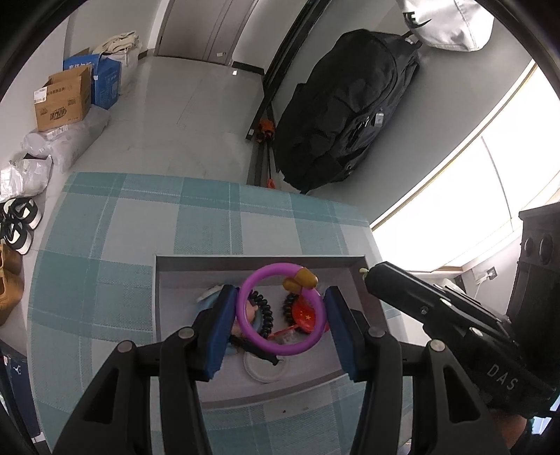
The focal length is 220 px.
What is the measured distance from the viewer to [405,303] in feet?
0.31

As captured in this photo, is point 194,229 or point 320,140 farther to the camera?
point 320,140

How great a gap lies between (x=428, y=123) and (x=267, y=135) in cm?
85.0

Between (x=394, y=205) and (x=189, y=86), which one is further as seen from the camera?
(x=189, y=86)

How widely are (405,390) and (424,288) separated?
22.2cm

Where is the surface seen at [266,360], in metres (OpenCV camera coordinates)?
(-0.011, 0.105, 0.167)

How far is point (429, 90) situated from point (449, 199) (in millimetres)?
254

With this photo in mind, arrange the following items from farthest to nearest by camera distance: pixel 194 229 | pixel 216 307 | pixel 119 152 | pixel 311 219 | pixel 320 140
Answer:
pixel 119 152 > pixel 320 140 > pixel 311 219 > pixel 194 229 > pixel 216 307

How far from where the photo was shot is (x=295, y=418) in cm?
14.6

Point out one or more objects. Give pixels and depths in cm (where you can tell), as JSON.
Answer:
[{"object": "purple ring", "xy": [245, 322]}, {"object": "grey box", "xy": [356, 281], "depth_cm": 20.5}, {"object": "black coil band", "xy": [264, 313]}, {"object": "yellow charm", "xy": [302, 278], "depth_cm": 11.4}, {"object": "bench", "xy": [105, 245], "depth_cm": 15.6}]

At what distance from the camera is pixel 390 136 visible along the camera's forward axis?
0.39 meters

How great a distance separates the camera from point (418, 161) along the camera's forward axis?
335 mm

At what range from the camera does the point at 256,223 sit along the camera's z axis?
248mm

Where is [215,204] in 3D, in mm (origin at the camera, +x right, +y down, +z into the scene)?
(-73, -39, 237)

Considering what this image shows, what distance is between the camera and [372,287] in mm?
110

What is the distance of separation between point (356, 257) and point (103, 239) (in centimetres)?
24.6

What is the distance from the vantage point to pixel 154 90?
992 mm

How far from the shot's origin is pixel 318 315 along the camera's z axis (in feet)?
0.35
